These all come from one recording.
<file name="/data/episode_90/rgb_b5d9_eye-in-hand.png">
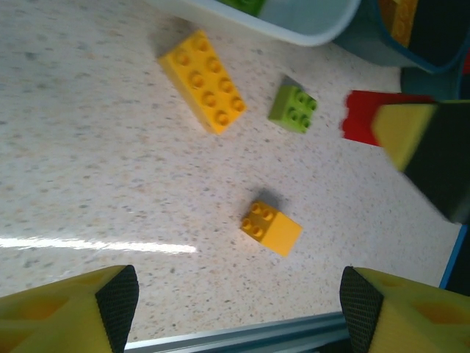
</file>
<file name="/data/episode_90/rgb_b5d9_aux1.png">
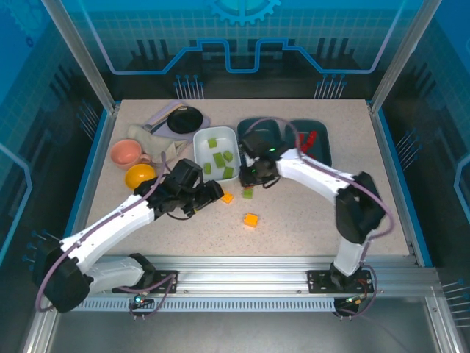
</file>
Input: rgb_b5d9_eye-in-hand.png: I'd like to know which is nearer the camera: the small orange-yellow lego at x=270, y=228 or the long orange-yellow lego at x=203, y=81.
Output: long orange-yellow lego
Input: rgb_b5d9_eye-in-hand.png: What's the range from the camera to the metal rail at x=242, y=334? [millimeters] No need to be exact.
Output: 300
